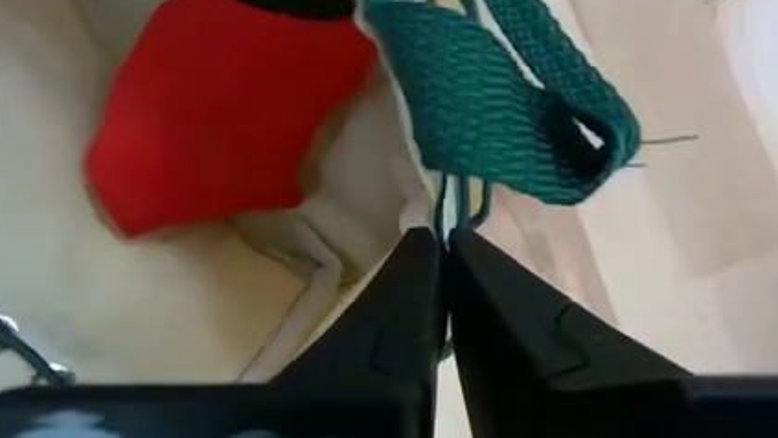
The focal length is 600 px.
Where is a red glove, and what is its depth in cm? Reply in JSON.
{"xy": [225, 107], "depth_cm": 18.8}
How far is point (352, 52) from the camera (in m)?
0.193
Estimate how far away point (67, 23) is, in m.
0.219
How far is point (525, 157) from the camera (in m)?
0.099
